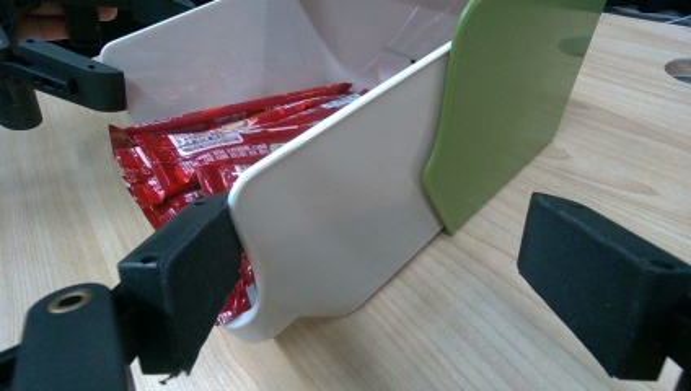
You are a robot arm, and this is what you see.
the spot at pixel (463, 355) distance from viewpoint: 15.7cm
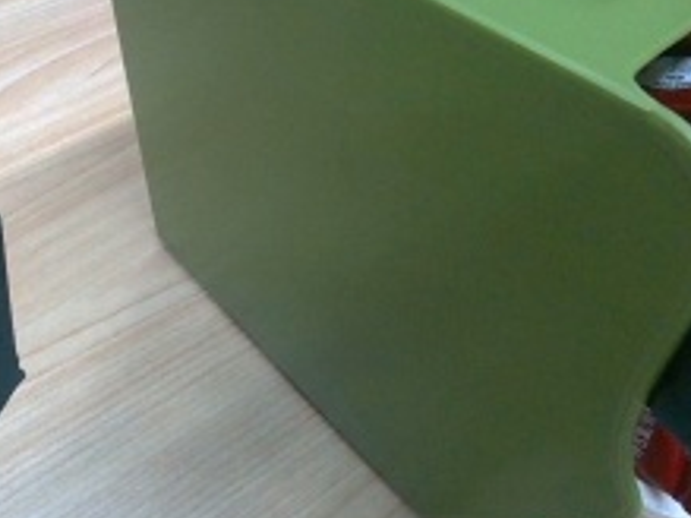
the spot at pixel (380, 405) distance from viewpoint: 15.8cm
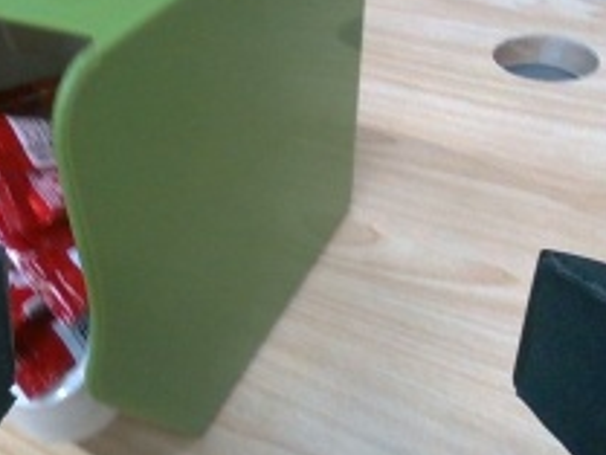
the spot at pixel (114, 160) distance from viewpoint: 10.8cm
